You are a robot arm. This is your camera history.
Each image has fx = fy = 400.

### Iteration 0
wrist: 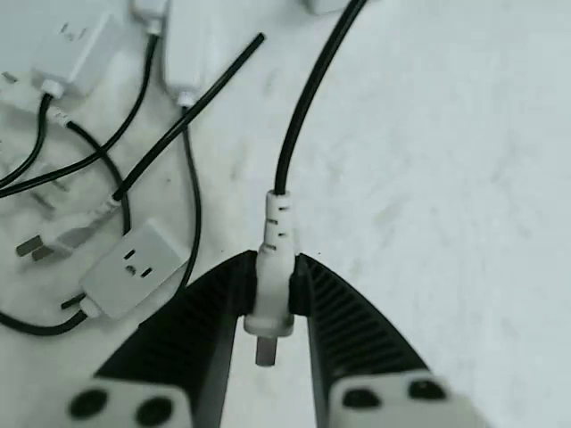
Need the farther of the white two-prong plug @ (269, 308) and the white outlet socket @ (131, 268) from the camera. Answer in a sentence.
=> The white outlet socket is the farther one.
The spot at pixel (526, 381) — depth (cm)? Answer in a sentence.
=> I'd estimate 20 centimeters.
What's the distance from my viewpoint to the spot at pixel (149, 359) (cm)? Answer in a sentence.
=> I'd say 9 centimeters.
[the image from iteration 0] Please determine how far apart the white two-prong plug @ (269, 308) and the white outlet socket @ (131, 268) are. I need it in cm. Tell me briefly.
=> ~10 centimeters

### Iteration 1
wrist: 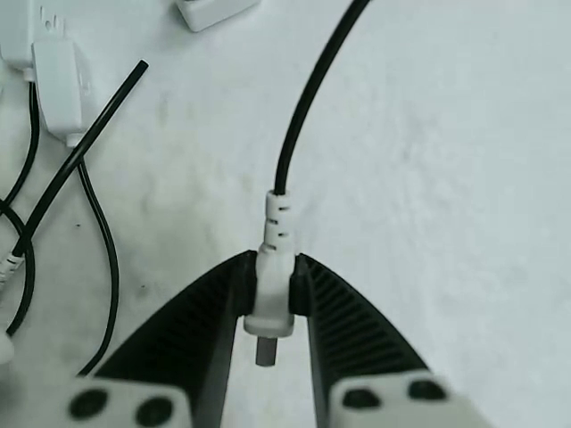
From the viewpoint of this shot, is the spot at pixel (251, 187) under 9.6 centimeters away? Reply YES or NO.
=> NO
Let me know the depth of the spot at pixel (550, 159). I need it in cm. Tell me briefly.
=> Close to 21 centimeters.
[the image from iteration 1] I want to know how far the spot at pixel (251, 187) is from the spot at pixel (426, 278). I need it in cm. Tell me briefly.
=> About 10 centimeters apart.

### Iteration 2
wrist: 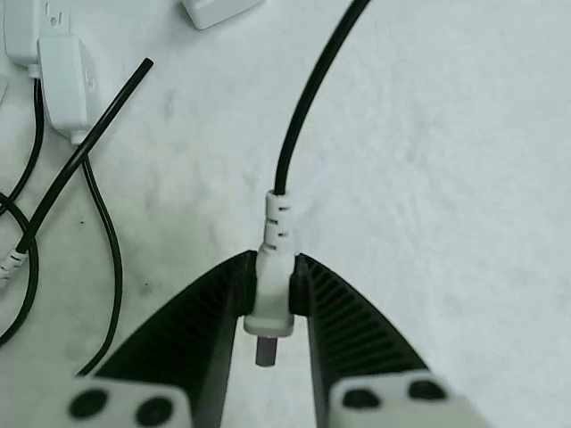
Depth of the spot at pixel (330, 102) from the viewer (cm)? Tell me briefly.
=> Around 23 centimeters.
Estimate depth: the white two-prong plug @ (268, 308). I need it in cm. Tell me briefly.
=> 13 centimeters.
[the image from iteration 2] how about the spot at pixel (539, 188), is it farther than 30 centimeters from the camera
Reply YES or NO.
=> NO
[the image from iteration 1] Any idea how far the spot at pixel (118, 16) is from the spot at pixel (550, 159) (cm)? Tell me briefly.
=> Around 26 centimeters, point to point.

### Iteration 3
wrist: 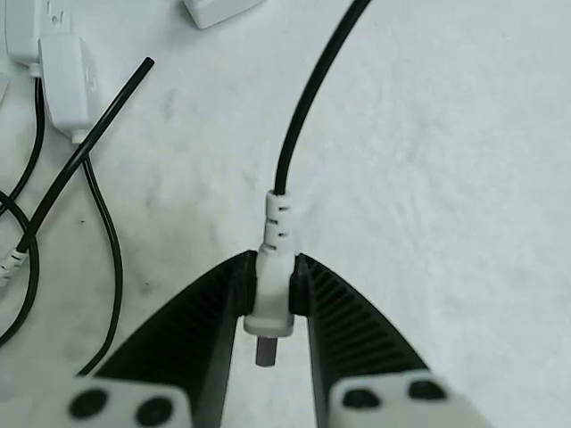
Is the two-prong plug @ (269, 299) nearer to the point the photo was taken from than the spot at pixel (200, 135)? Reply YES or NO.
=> YES
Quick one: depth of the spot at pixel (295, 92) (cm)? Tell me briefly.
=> 23 centimeters, roughly.
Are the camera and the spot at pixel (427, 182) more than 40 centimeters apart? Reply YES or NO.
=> NO
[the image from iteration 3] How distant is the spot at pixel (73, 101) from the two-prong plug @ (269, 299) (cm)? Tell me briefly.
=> 15 centimeters or so.
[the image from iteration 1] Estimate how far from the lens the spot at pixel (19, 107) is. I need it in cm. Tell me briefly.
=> Estimated at 24 centimeters.
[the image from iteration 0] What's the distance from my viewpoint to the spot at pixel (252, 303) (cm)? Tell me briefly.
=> About 13 centimeters.
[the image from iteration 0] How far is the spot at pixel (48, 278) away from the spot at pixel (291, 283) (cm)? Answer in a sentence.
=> I'd say 16 centimeters.
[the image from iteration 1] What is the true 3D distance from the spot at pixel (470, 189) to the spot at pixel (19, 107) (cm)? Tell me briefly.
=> Looks like 26 centimeters.
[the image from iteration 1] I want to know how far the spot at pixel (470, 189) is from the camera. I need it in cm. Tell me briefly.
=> Approximately 21 centimeters.
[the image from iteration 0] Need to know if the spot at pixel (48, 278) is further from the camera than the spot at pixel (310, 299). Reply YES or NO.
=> YES
